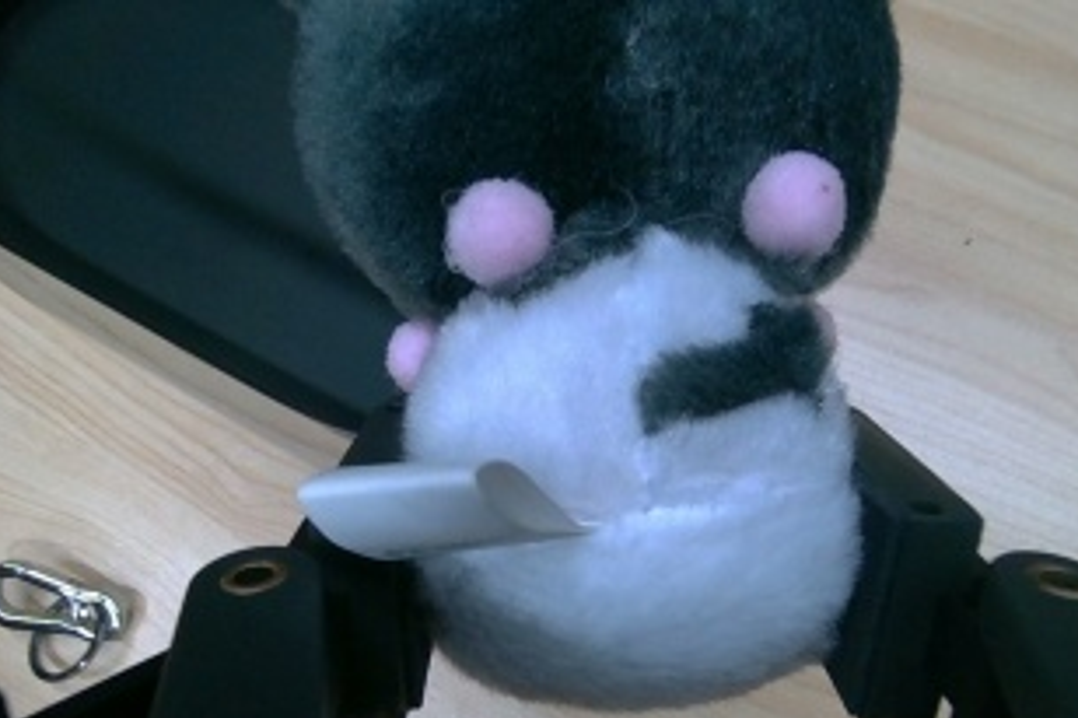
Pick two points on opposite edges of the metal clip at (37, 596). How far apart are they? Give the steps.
Actual span ≈ 4.1 cm
Opposite edges: (5, 564), (94, 653)
Span in the image = √((94 − 5)² + (653 − 564)²) = 126 px
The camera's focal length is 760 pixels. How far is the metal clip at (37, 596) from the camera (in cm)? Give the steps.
Depth = focal length × actual span ÷ span in the image = 760 × 4.1 ÷ 126 = 24.7 cm
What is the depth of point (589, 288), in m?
0.07
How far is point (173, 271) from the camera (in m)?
0.28
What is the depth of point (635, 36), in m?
0.06
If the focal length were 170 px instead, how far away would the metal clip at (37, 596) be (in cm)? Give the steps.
Depth = focal length × actual span ÷ span in the image = 170 × 4.1 ÷ 126 = 5.5 cm
